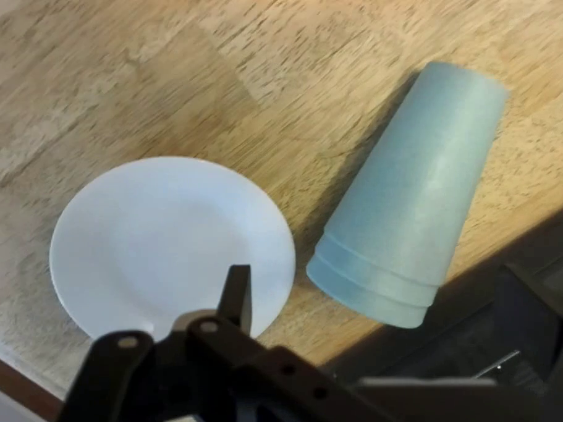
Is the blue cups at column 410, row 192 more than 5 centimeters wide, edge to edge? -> yes
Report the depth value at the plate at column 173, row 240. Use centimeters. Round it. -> 33 centimeters
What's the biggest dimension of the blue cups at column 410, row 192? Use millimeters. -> 158 millimeters
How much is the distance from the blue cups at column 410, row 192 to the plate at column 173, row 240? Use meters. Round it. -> 0.17 meters
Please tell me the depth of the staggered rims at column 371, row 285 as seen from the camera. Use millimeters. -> 275 millimeters
